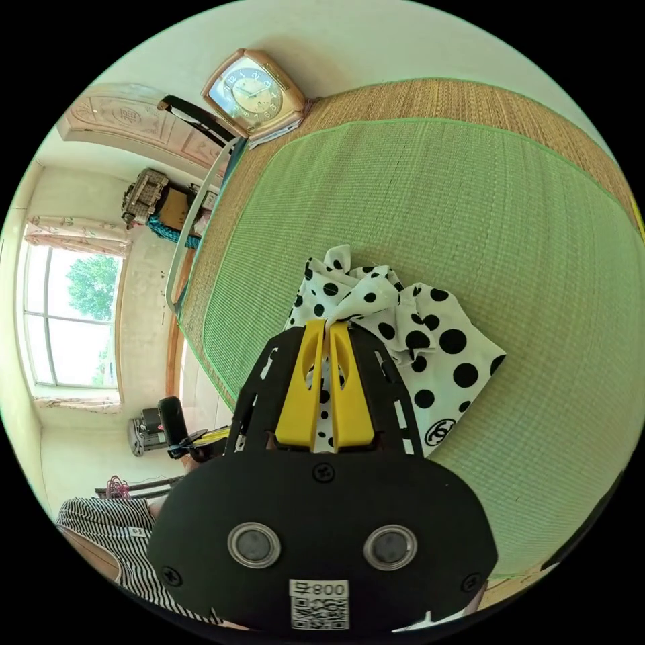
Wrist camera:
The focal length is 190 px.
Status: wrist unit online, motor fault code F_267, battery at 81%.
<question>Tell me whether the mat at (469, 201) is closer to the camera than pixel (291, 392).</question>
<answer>no</answer>
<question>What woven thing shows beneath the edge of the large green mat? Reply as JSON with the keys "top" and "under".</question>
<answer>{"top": "green mat", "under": "tan straw mat"}</answer>
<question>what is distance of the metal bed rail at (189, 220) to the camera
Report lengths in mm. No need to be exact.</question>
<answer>about 584 mm</answer>
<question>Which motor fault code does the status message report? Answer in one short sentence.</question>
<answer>The motor fault code is F_267.</answer>
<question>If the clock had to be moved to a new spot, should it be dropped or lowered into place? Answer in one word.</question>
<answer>Lowered</answer>
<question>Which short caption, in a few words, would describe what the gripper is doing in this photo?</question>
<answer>Gripper pinching a polka-dot cloth</answer>
